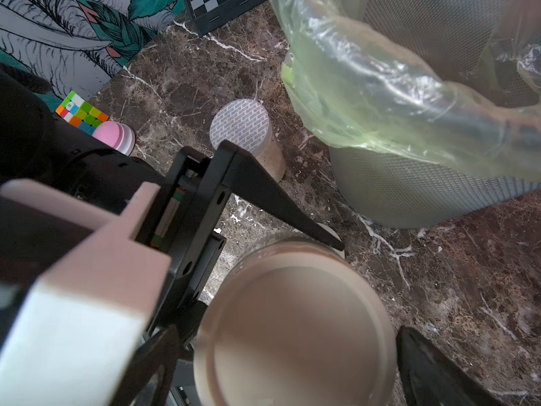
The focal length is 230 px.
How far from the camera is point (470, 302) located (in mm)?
289

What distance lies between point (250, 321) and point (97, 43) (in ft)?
2.41

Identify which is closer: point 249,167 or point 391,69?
point 391,69

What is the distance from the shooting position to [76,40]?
0.55 metres

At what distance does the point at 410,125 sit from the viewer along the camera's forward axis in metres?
0.09

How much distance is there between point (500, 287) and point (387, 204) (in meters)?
0.21

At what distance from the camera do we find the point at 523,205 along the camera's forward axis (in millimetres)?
299

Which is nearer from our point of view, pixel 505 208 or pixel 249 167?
pixel 249 167

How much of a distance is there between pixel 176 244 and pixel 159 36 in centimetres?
64.5

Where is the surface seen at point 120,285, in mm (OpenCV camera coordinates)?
(-35, 18, 55)

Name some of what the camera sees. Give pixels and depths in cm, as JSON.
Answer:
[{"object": "dotted-lid jar", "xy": [239, 129], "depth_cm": 30.5}]

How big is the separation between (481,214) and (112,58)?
83.8 centimetres

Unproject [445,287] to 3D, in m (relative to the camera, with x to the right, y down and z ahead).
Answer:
(0.246, 0.111, 0.301)

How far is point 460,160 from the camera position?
9.2cm

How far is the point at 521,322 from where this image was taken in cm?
26.9

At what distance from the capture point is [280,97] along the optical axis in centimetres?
45.0

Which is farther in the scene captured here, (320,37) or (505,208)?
(505,208)

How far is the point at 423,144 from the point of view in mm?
98
